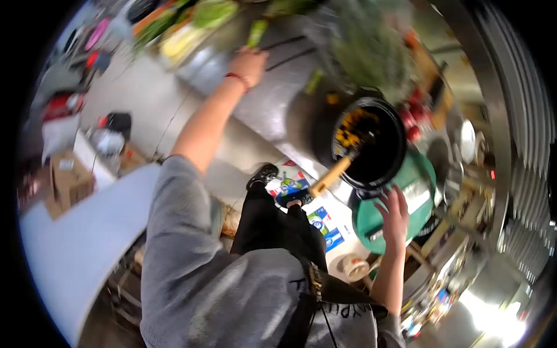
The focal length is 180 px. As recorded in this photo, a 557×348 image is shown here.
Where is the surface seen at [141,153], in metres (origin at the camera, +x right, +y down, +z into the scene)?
(-1.211, -0.243, 1.071)

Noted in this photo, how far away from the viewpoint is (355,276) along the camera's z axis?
1594 mm

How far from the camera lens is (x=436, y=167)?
0.652 meters

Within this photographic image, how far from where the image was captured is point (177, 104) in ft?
3.682

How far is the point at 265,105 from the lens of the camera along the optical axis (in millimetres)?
452

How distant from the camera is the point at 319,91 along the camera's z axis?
460 millimetres

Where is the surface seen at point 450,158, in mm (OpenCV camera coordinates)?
(818, -127, 629)

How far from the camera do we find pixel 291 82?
433mm

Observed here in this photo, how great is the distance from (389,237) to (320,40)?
0.519 m

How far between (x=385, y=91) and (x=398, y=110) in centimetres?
17.7

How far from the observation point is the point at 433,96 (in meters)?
0.492

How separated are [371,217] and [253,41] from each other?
653 millimetres

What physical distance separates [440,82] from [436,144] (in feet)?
0.986

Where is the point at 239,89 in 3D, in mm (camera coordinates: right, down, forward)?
(-105, -196, 326)

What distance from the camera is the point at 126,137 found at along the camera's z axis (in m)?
1.052

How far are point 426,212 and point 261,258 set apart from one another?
78.2cm

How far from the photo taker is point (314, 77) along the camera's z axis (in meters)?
0.431

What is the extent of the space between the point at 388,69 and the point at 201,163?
48.0 cm
